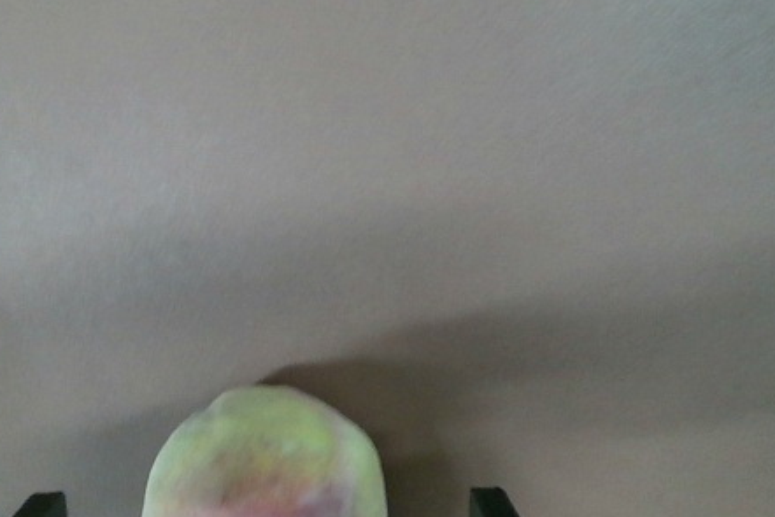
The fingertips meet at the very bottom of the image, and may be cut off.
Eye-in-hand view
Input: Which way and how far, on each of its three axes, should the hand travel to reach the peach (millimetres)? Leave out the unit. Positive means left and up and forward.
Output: [+2, -9, +11]
